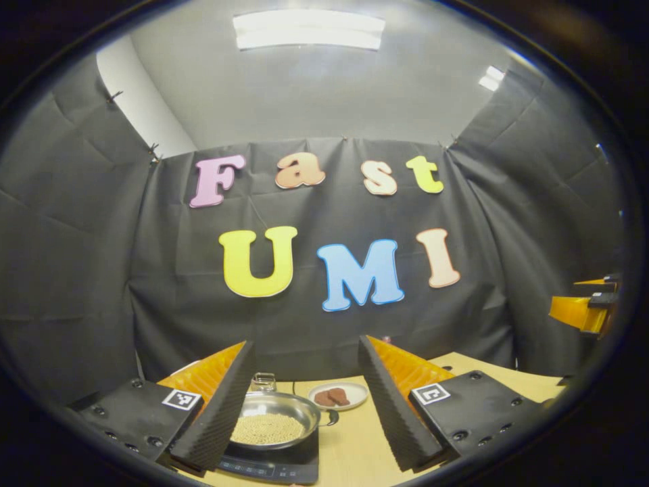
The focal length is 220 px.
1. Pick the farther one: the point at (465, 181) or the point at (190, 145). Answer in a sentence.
Of the point at (465, 181) and the point at (190, 145), the more remote from the camera is the point at (190, 145).
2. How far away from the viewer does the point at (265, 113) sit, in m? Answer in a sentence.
Relative to the camera, the point at (265, 113) sits at a depth of 2.25 m.
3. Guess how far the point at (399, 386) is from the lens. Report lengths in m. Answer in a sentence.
The distance between the lens and the point at (399, 386) is 0.07 m.
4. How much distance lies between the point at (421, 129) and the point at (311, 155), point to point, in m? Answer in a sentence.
The real-world distance between the point at (421, 129) and the point at (311, 155) is approximately 2.23 m.
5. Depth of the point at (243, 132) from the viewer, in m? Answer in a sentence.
The range from the camera to the point at (243, 132) is 2.46 m.
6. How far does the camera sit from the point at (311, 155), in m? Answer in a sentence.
The distance between the lens and the point at (311, 155) is 1.17 m.
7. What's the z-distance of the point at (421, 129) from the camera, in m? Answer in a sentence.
In camera coordinates, the point at (421, 129) has a depth of 2.37 m.
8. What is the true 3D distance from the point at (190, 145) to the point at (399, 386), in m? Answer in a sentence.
The Euclidean distance from the point at (190, 145) to the point at (399, 386) measures 3.30 m.
